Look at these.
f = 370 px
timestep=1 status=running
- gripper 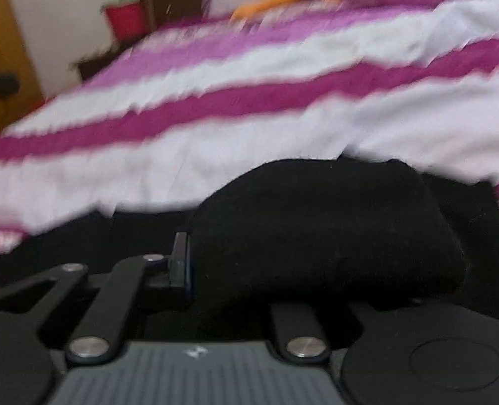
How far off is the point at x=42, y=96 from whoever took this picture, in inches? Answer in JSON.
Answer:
{"value_in": 95.2}
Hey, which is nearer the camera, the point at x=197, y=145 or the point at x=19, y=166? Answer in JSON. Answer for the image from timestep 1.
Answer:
{"value": "point at x=197, y=145"}
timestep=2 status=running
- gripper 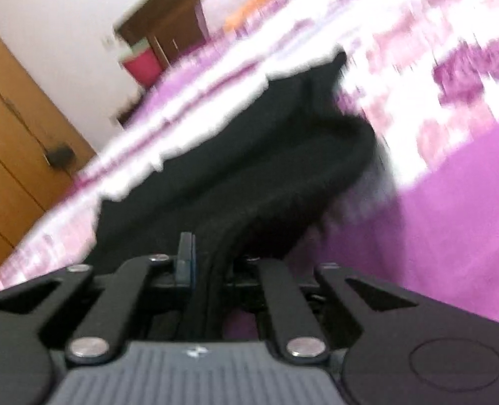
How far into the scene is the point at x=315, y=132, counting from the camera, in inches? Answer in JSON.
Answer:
{"value_in": 13.4}
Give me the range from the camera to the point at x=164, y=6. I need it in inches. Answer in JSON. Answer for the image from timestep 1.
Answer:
{"value_in": 72.5}
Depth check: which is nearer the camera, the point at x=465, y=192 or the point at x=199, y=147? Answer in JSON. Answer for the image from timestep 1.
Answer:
{"value": "point at x=465, y=192"}
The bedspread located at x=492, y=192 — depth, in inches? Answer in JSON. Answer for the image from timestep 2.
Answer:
{"value_in": 6.9}
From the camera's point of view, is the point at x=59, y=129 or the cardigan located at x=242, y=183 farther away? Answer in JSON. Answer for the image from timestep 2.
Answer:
{"value": "point at x=59, y=129"}
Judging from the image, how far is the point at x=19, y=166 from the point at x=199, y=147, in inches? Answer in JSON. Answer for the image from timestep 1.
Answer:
{"value_in": 15.2}
